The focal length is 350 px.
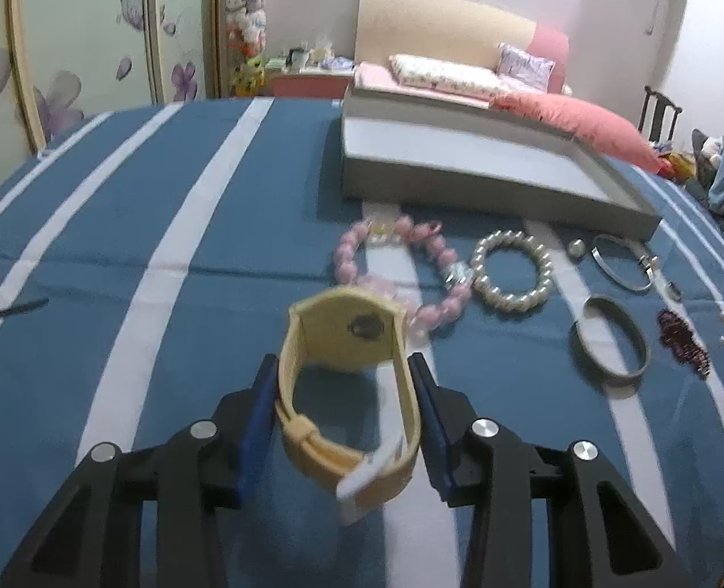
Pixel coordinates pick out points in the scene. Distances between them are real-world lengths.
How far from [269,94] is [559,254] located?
2014 millimetres

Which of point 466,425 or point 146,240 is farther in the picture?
point 146,240

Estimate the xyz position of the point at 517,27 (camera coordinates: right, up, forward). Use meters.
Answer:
(1.050, 1.709, 1.607)

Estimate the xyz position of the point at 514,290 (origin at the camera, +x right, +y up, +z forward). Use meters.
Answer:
(0.095, 0.001, 0.202)

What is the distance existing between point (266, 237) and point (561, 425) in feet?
0.650

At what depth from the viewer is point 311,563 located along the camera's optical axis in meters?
0.097

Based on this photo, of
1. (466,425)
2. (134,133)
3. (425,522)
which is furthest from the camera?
(134,133)

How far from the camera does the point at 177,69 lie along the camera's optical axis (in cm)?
123.9

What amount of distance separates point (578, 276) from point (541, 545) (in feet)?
0.611

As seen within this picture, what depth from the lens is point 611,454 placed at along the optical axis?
0.431 feet

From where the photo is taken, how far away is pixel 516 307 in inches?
7.37

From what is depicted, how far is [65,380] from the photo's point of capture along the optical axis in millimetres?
122

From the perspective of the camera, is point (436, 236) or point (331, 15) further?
point (331, 15)

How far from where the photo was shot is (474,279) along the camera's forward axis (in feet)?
0.646

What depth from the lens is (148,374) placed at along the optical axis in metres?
0.137

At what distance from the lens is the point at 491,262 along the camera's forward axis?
21.7cm

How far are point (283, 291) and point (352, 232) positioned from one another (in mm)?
58

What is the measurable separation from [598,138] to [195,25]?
2.006 meters

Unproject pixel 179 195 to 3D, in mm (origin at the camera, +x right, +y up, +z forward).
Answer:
(-139, 75, 233)

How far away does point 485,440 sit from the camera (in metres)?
0.073

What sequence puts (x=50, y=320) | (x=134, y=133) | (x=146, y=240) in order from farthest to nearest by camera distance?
(x=134, y=133), (x=146, y=240), (x=50, y=320)

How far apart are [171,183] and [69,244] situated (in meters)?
0.099

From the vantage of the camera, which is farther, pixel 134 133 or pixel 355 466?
pixel 134 133
